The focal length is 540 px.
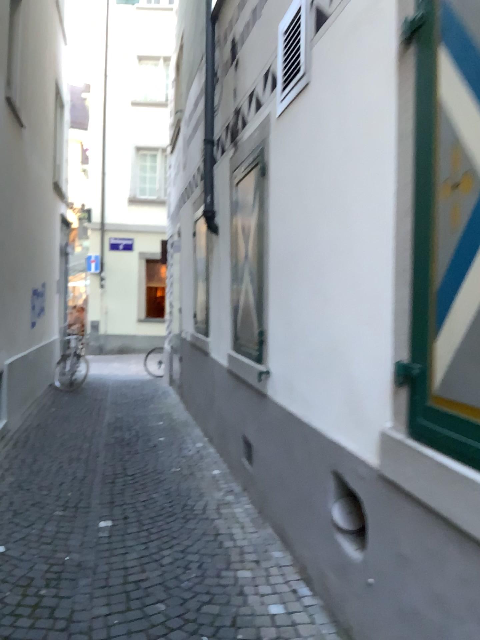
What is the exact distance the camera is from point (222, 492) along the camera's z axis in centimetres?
393

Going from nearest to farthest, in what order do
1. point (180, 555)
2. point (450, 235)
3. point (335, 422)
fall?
point (450, 235)
point (335, 422)
point (180, 555)

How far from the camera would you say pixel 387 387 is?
1936 millimetres

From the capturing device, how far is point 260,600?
98.1 inches

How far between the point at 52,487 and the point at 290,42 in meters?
3.43

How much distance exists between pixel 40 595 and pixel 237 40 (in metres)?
4.08

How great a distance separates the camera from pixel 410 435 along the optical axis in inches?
69.2

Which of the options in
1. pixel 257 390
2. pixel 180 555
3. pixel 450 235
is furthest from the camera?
pixel 257 390

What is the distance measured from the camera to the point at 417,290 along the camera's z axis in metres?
1.74

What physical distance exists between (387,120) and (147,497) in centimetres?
303

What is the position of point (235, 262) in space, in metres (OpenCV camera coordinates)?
(-0.03, -0.42, 4.50)

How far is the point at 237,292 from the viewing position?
4422mm

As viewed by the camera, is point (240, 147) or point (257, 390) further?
point (240, 147)

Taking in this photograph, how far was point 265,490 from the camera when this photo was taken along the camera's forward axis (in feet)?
11.7

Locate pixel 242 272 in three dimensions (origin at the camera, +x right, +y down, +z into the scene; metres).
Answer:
(0.03, -0.32, 4.25)

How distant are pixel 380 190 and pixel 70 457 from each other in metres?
3.82

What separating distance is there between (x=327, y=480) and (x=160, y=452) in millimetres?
2795

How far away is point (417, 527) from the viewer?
1.69 meters

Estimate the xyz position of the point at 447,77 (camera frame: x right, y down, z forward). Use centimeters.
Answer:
(60, -68, 155)

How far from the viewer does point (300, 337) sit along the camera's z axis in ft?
9.55

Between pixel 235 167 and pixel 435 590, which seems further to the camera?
pixel 235 167

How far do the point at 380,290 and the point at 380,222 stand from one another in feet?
0.82

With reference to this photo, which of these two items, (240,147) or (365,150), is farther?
(240,147)
